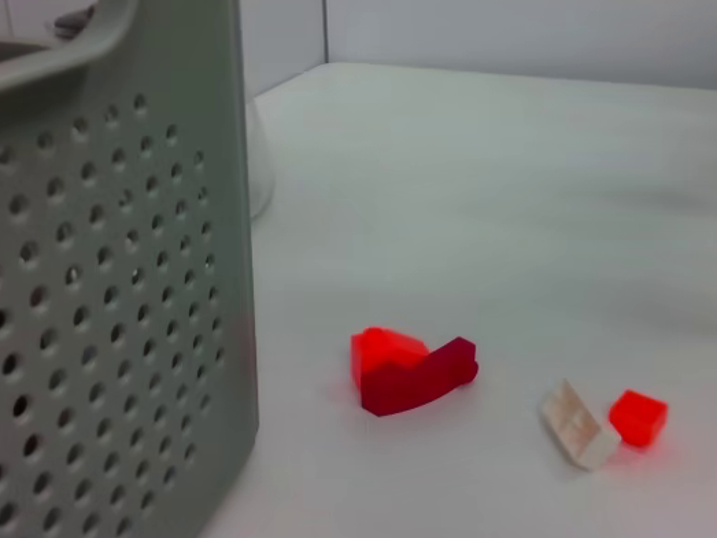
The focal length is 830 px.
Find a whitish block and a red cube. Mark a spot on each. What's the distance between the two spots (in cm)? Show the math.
Whitish block: pixel (579, 422), depth ≈ 29.3 cm
Red cube: pixel (638, 416), depth ≈ 29.4 cm
Difference in the image plane ≈ 2.1 cm
Depth difference = 29.4 − 29.3 = 0.1 cm
Total distance = √(difference in the image plane² + depth difference²) = √(2.1² + 0.1²) = 2.1 cm
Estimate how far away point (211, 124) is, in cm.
22.4
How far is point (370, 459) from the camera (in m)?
0.294
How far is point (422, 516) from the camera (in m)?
0.268
